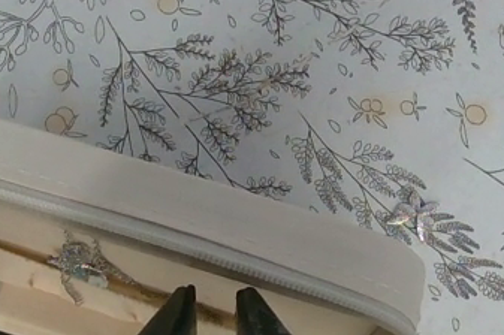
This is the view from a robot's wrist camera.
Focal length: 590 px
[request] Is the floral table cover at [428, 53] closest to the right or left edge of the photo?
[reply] Right
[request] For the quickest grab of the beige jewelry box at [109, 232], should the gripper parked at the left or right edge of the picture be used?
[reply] Left
